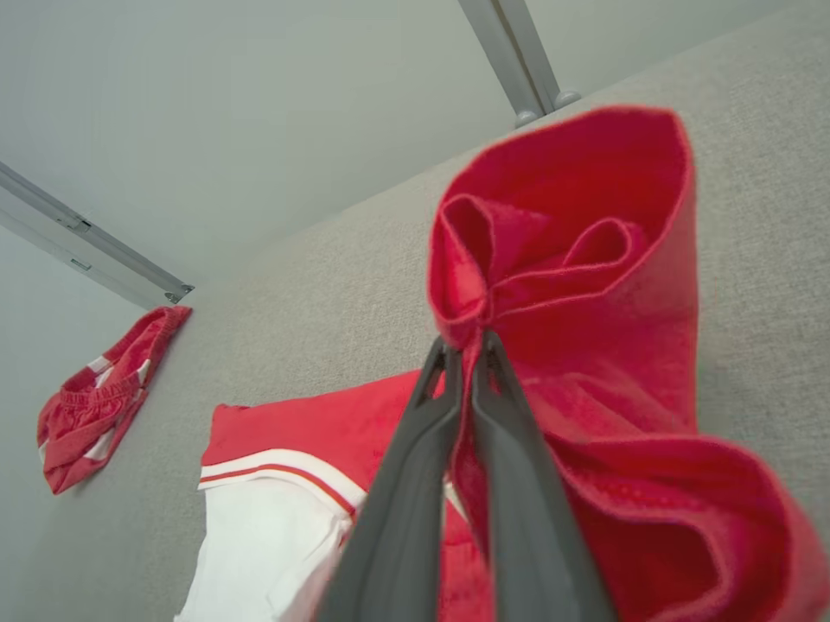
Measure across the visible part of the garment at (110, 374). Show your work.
Actual size ≈ 21.8 cm
Edges: (47, 482), (147, 313)
Size in the image = √((147 - 47)² + (482 - 313)²) = 196 px
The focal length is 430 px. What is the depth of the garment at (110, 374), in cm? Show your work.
Depth = focal length · actual size / size in the image = 430 · 21.8 / 196 = 47.8 cm
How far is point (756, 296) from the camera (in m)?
0.19
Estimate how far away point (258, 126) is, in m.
0.74
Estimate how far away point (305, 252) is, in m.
0.48
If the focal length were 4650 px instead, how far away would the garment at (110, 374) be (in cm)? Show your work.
Depth = focal length · actual size / size in the image = 4650 · 21.8 / 196 = 517.2 cm
